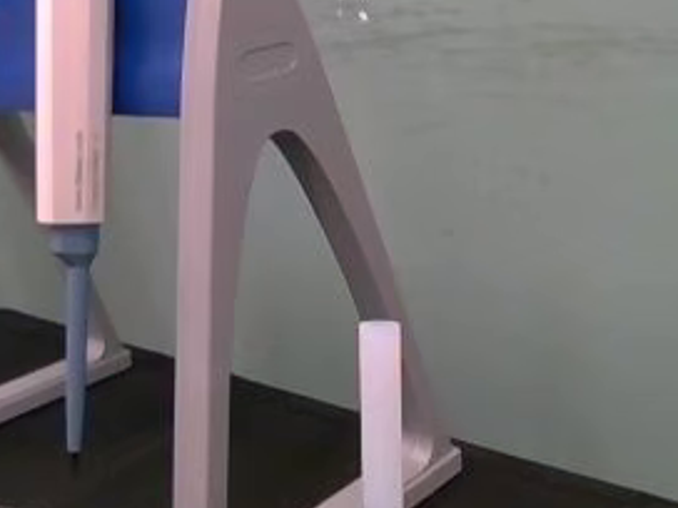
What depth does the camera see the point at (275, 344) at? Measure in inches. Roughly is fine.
I'd estimate 41 in.

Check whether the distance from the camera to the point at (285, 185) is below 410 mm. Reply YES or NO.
NO

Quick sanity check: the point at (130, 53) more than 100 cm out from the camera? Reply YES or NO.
NO

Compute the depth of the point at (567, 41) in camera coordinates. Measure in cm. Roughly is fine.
The camera is 70 cm from the point at (567, 41).

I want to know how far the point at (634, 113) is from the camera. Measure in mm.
682 mm from the camera.

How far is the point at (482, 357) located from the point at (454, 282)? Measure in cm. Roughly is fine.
About 7 cm, straight-line.

